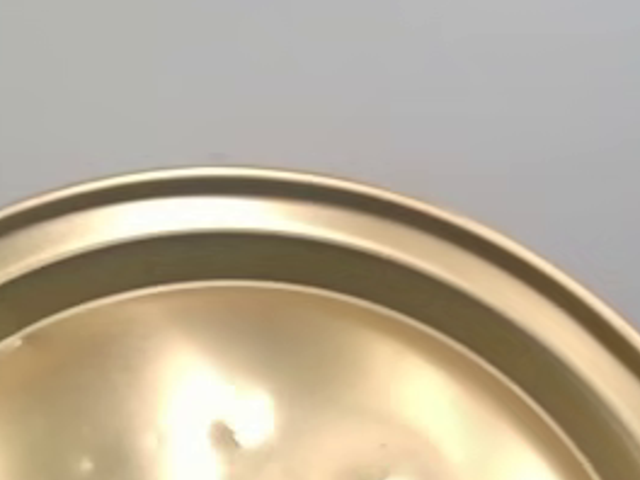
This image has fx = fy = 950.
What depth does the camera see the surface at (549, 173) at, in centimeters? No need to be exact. 40 centimeters.
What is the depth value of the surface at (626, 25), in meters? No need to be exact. 0.42 meters.
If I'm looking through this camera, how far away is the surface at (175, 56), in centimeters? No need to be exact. 42 centimeters.
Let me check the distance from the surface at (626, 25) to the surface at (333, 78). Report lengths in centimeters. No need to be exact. 13 centimeters.
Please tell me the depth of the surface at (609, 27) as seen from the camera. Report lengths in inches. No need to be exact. 17 inches.
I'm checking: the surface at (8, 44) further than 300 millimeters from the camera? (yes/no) Yes.
